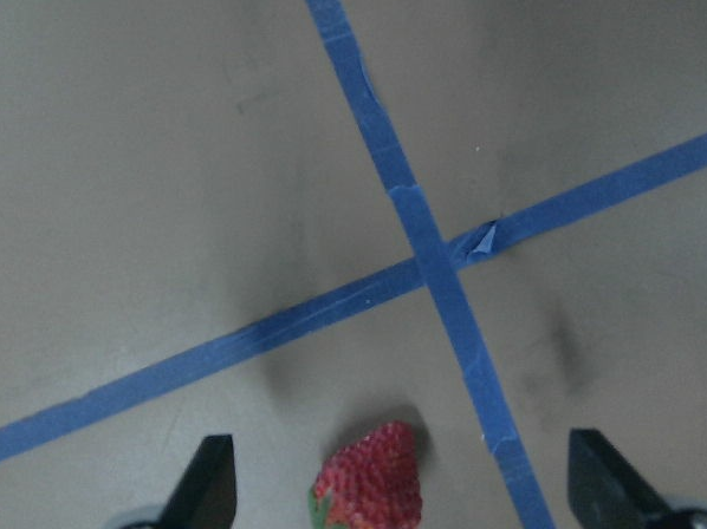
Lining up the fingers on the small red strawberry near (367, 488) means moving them 9 mm to the left and 7 mm down.
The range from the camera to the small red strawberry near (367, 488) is 151 mm.
